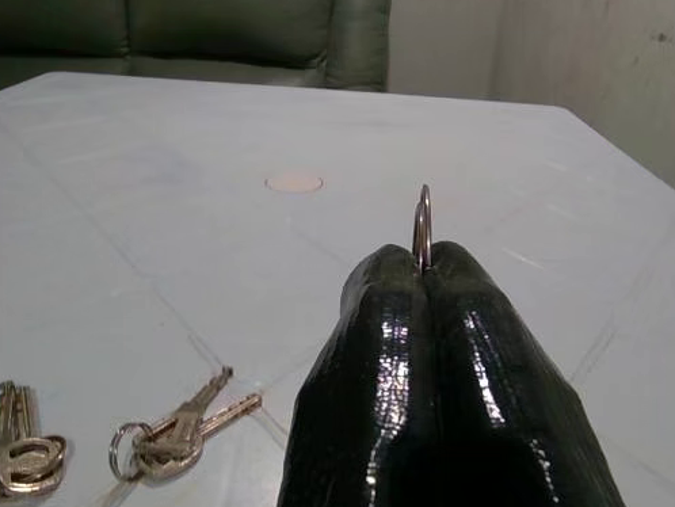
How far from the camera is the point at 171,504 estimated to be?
201 millimetres

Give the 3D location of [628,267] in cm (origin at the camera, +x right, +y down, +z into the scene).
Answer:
(20.5, 1.0, 37.5)

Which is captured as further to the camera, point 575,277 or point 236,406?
point 575,277

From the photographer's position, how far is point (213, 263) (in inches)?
13.72

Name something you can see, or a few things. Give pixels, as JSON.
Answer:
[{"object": "thin metal key ring", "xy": [423, 227]}]

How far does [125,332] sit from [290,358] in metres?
0.09

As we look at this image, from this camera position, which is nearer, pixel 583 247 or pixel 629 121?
pixel 583 247

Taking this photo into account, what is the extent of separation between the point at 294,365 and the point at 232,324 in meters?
0.05

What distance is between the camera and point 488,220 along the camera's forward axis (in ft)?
1.42

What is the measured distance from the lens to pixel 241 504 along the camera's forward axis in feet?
0.66

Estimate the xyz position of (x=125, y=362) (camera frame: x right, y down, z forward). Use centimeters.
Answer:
(-9.8, 5.0, 26.3)

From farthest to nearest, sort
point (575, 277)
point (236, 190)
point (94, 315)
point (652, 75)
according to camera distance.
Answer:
1. point (652, 75)
2. point (236, 190)
3. point (575, 277)
4. point (94, 315)

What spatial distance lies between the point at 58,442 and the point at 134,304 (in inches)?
3.81

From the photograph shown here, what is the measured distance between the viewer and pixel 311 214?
421 mm

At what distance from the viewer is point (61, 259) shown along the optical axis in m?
0.34

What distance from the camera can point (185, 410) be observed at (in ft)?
0.78

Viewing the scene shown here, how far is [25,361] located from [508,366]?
0.26 m

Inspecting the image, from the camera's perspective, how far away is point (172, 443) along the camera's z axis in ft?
0.73
